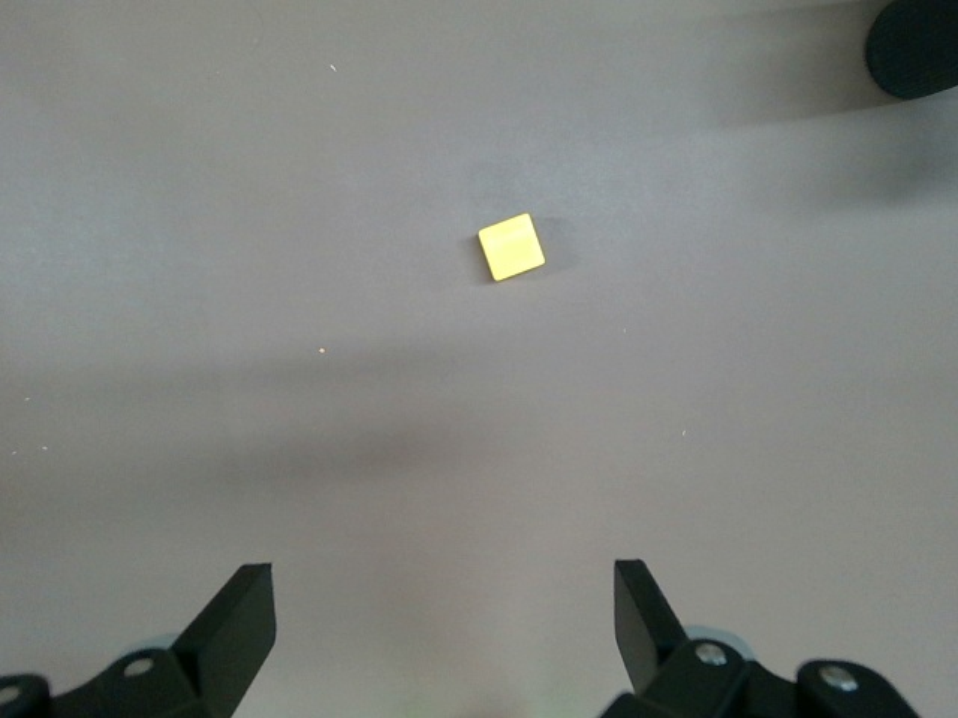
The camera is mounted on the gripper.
| gripper advance needed to reach the block | 392 millimetres |
| Up/down to aim the jaws at the block (camera frame) | Up |
| TCP lateral offset to the block | Right: 41 millimetres |
